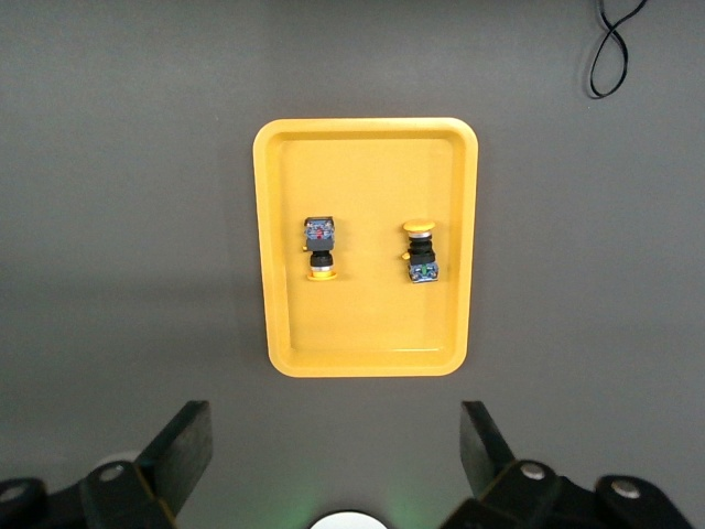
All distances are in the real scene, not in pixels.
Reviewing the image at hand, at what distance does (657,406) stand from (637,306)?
6.40 inches

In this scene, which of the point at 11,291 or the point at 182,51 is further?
the point at 11,291

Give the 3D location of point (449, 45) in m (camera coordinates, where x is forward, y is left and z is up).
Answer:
(0.493, -0.110, 0.256)

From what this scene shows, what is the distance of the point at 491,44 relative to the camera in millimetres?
492

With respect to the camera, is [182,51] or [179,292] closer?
[182,51]

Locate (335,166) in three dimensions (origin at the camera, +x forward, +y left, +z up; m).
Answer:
(0.530, 0.025, 0.123)

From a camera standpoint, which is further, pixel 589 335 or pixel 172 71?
pixel 589 335

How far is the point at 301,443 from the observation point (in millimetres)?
638

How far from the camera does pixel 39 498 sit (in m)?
0.100

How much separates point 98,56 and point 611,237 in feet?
2.212

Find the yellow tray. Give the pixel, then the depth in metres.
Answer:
(364, 331), 0.589 metres

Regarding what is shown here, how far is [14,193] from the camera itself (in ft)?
1.793

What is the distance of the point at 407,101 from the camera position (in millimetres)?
510

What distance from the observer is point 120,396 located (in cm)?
62.1

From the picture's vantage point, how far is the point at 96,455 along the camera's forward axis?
64.9cm

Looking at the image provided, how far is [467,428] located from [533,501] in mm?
45

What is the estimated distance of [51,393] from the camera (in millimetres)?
622

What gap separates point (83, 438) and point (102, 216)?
0.348m
